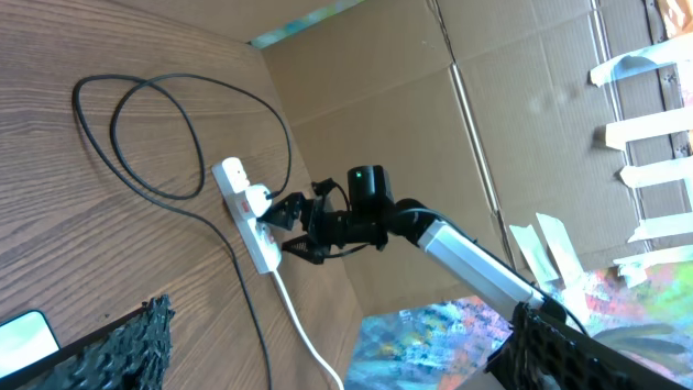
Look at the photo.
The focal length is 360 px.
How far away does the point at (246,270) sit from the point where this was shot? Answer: 58.4 cm.
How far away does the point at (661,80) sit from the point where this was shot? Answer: 76.4 cm.
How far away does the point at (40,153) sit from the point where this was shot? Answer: 33.8 cm.
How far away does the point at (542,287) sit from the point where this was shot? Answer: 92.2 cm.
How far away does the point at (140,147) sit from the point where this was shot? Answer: 45.5 cm.
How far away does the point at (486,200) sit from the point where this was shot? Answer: 90.1 cm.
